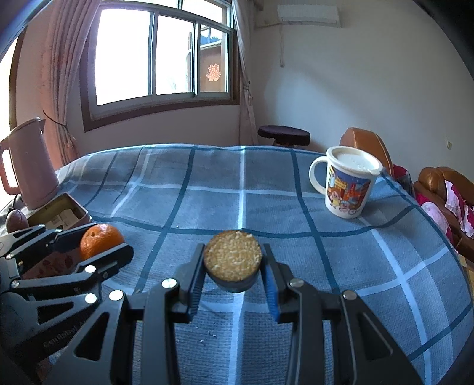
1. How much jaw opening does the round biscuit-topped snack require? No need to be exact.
33 mm
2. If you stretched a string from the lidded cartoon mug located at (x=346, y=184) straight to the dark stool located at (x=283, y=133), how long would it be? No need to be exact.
1770 mm
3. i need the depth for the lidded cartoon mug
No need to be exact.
224 mm
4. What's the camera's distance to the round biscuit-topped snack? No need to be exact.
100 mm
